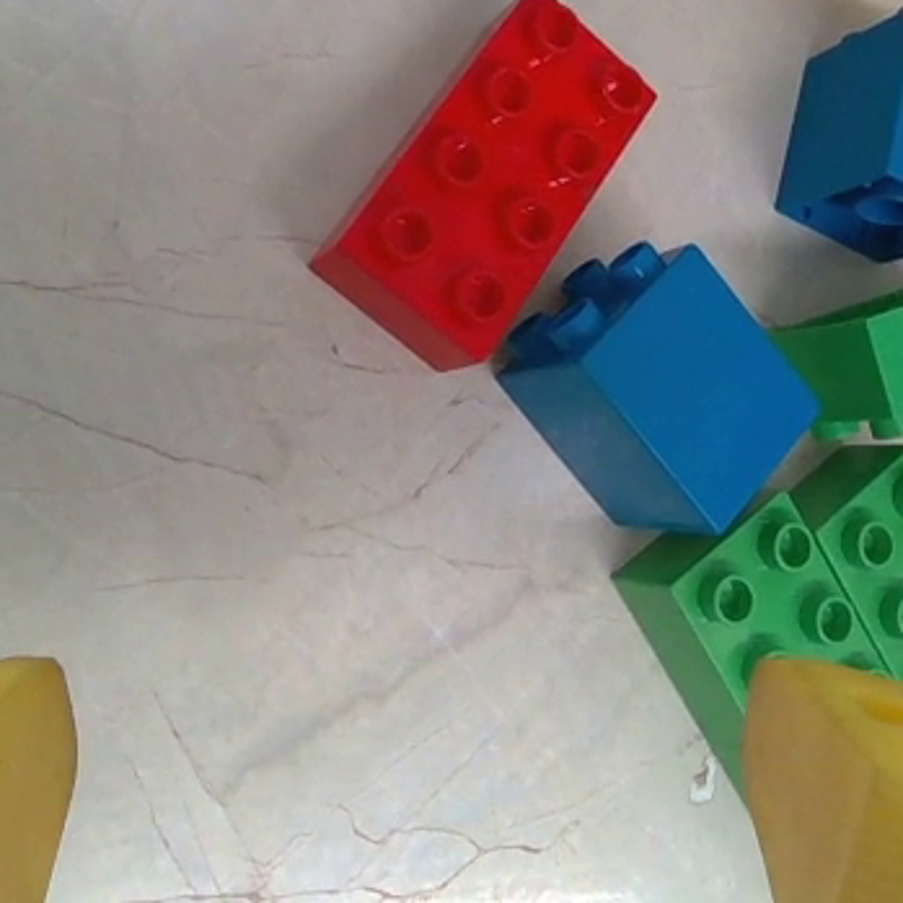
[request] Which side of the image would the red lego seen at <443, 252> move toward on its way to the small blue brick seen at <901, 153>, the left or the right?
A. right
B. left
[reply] A.
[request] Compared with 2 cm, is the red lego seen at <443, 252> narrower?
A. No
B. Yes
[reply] A.
